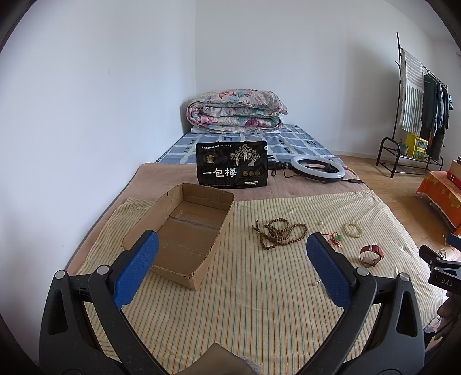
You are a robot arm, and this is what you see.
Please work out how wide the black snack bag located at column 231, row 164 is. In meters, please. About 0.151 m.
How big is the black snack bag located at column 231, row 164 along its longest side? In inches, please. 9.2 in, roughly.
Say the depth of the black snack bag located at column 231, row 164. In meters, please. I'd estimate 0.584 m.
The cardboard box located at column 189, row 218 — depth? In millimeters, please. Maybe 449 mm.
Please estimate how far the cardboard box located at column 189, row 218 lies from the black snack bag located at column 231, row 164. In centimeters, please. Just about 23.0 cm.
